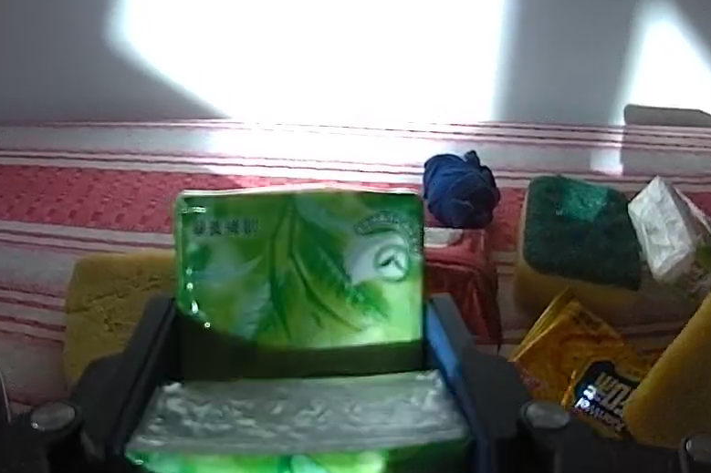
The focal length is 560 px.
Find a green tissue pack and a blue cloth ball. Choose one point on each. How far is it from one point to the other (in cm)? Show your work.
Green tissue pack: at (298, 275), depth ~ 11.1 cm
Blue cloth ball: at (460, 189), depth ~ 25.3 cm
Difference across the image ~ 7.6 cm
Depth difference = 25.3 - 11.1 = 14.2 cm
Straight-line distance = sqrt(difference across the image**2 + depth difference**2) = sqrt(7.6**2 + 14.2**2) = 16.1 cm
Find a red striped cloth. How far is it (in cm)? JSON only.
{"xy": [43, 202], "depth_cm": 28.9}
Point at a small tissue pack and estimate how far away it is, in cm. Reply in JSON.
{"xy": [677, 230], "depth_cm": 18.8}
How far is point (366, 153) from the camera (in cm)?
32.7
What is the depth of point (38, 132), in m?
0.356
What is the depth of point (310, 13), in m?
0.332
